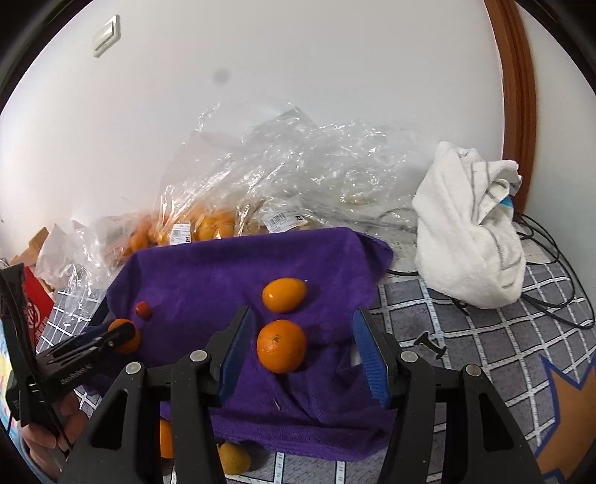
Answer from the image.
**Question:** So which is further, point (123, 290) or point (232, 400)?
**Answer:** point (123, 290)

**Question:** So which is further, point (311, 207) or point (452, 222)?
**Answer:** point (311, 207)

**Question:** So which is further, point (452, 274) or point (206, 144)?
**Answer:** point (206, 144)

